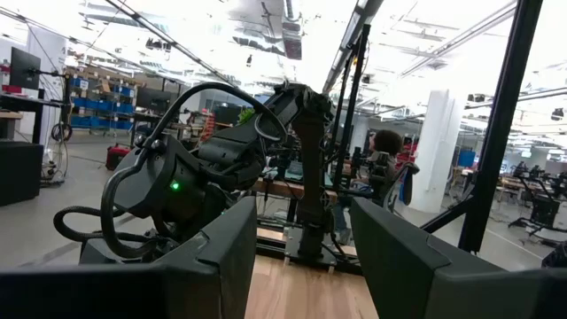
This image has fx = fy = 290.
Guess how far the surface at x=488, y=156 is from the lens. Around 0.64 m
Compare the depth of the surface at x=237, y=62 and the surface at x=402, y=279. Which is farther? The surface at x=237, y=62
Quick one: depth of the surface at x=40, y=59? Around 3.46 m
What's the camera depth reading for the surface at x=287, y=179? Around 1.75 m
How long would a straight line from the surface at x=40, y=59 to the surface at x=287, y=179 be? Around 3.71 m
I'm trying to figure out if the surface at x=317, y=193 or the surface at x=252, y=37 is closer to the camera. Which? The surface at x=317, y=193
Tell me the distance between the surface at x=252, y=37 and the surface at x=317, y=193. Around 5.00 m
